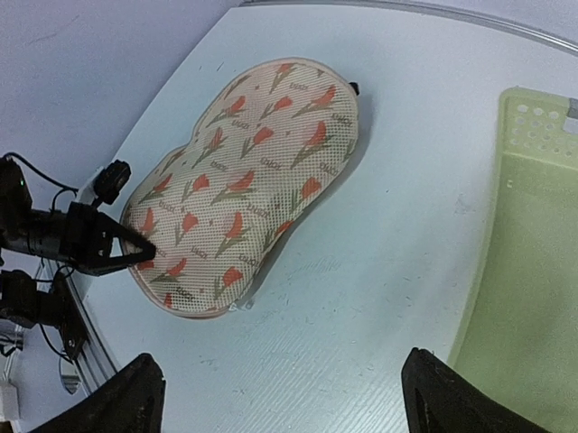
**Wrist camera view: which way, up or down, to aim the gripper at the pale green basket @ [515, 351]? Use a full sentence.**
Pointing the TCP at the pale green basket means moving it in the image down.

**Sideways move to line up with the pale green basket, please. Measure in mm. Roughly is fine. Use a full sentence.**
Seen from the wrist camera, the pale green basket is offset from the fingertips by 194 millimetres to the right.

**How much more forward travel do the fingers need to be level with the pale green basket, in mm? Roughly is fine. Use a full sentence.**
The axial distance from the jaws to the pale green basket is 62 millimetres.

